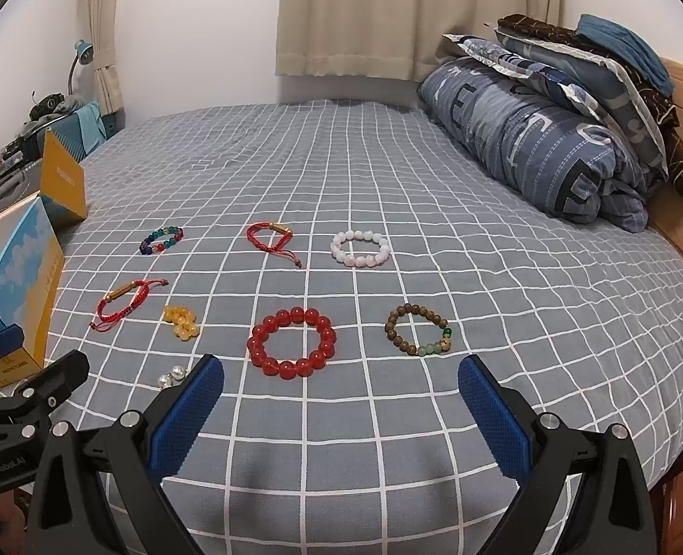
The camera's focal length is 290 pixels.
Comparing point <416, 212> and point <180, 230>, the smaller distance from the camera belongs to point <180, 230>.
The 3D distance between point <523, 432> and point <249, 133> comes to 1012 mm.
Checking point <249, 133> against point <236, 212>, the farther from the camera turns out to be point <249, 133>.
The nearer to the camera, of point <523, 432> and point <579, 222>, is point <523, 432>.
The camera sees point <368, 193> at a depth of 496 mm.
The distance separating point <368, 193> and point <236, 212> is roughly 228 mm.
